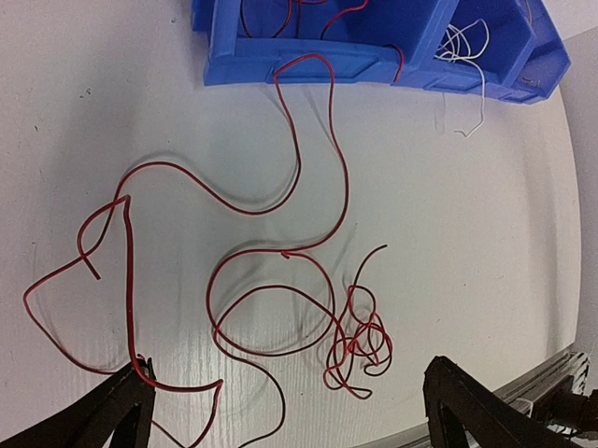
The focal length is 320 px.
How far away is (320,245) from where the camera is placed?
0.226m

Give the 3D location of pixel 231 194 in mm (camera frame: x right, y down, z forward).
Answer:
(-38, -16, 205)

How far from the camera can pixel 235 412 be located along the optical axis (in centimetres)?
19.0

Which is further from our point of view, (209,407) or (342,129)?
(342,129)

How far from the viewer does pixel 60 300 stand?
0.155 m

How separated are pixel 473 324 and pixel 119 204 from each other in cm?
34.4

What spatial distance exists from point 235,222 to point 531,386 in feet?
1.683

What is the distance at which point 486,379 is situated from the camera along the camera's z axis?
0.982 feet

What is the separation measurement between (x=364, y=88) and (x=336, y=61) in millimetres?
79

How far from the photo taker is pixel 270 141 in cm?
21.9

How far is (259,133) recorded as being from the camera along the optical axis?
0.708 ft

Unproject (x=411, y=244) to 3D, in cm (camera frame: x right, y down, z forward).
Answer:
(10.5, 2.2, 26.1)

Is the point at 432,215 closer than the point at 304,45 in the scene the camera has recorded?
No

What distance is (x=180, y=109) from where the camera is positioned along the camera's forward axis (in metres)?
0.196

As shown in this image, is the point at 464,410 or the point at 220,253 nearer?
the point at 464,410

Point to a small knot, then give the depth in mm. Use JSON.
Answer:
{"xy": [360, 346], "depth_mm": 232}

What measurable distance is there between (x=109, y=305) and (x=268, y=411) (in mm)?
130

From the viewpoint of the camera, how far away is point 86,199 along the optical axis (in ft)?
0.550
